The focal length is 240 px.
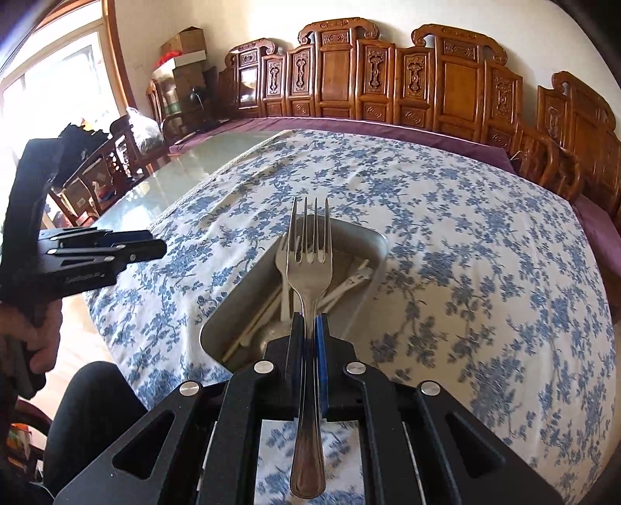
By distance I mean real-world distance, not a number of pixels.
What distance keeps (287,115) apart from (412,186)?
1.319m

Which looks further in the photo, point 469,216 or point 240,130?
point 240,130

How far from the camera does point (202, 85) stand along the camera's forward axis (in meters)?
1.458

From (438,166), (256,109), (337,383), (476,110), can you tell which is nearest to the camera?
(337,383)

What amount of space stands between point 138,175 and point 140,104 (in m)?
1.004

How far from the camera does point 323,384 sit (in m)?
0.074

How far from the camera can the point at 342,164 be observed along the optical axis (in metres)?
0.515

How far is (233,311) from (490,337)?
29.6 centimetres

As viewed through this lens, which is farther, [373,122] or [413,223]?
[373,122]

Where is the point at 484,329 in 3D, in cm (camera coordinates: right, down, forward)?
(20.7, 8.0, 21.7)

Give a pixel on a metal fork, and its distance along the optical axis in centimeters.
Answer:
(309,256), 15.0 centimeters

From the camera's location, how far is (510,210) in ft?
1.164

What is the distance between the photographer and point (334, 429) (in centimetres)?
18.0

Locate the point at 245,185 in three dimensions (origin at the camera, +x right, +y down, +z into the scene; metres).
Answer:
(-0.139, -0.168, 0.490)

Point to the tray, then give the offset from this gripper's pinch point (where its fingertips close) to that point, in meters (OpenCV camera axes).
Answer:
(229, 311), offset (-0.085, 0.015, 0.109)

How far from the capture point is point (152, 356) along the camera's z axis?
0.804 feet

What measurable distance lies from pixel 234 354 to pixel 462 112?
53.41 inches

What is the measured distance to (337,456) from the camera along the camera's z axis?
0.527ft

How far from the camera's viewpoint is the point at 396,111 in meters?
1.043
